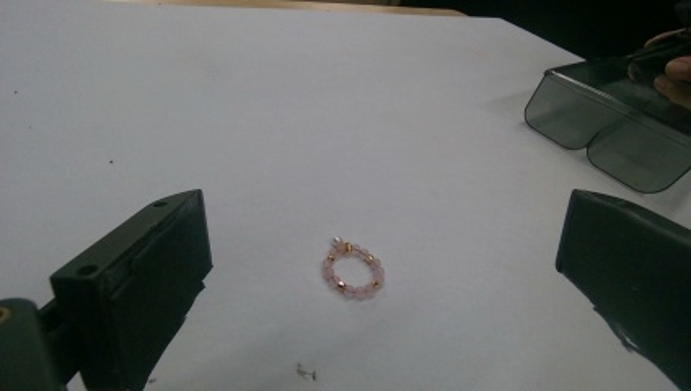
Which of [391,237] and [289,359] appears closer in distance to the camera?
[289,359]

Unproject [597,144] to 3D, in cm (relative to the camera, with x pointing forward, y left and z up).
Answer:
(29.1, -20.8, 4.3)

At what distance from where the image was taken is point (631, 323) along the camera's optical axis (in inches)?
2.90

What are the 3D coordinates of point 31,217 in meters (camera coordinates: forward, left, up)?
(0.140, 0.125, -0.009)

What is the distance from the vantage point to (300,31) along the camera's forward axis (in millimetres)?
379

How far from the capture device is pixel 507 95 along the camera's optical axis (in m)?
0.380

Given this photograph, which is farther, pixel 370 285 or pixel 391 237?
pixel 391 237

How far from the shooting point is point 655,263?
0.225ft

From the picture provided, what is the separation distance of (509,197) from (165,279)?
21.6 centimetres

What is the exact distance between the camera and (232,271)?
5.68 inches

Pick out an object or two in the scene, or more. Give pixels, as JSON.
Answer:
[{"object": "bead ring", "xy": [352, 267]}]

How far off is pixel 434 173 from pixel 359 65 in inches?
6.40

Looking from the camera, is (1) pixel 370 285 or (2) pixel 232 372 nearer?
(2) pixel 232 372

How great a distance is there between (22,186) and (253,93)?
0.146 meters

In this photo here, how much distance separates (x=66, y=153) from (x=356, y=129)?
0.547 feet

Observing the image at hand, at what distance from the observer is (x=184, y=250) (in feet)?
0.258

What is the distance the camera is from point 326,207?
185 millimetres

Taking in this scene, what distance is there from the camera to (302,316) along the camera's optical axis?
0.137 metres
